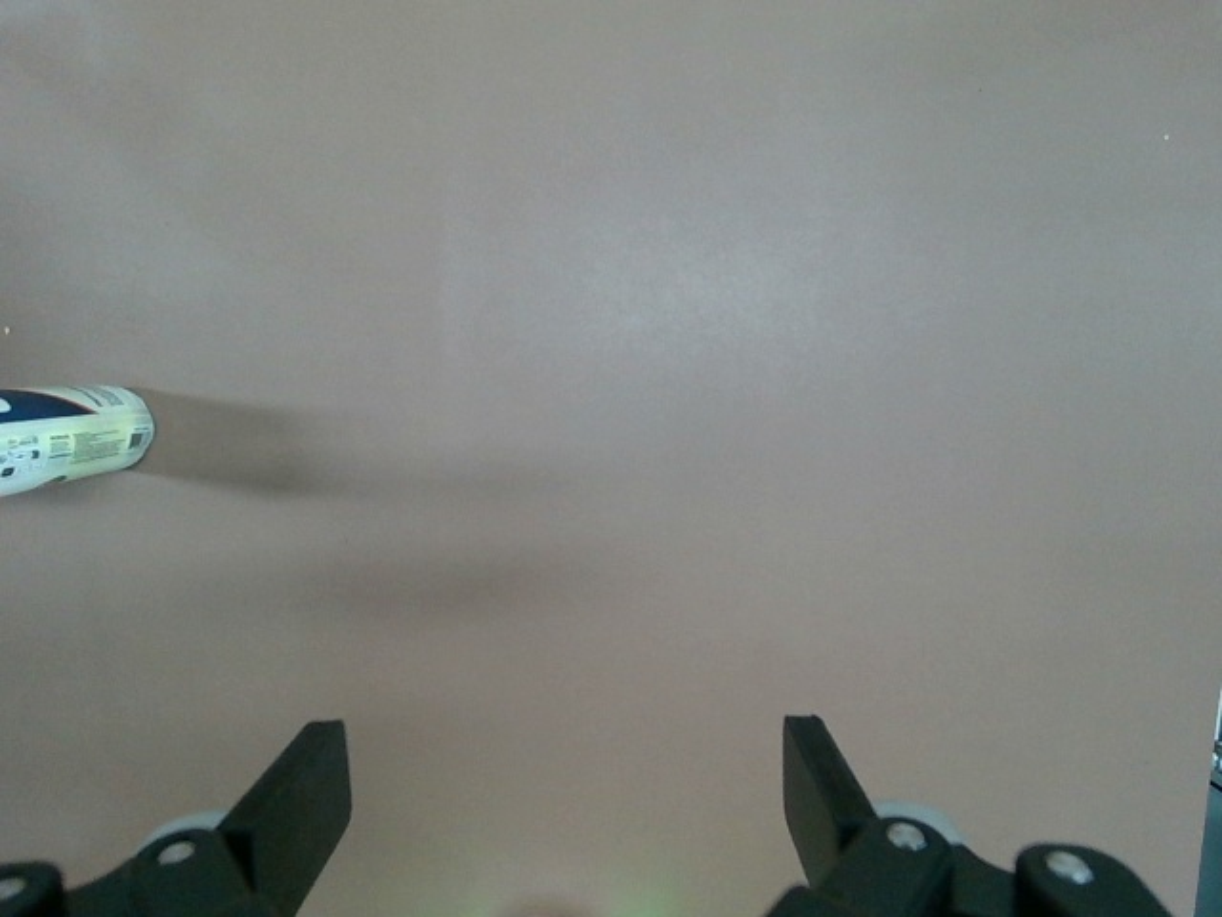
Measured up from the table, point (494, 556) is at 0.000 metres.
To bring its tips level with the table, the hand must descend 0.511 metres.
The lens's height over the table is 0.666 metres.
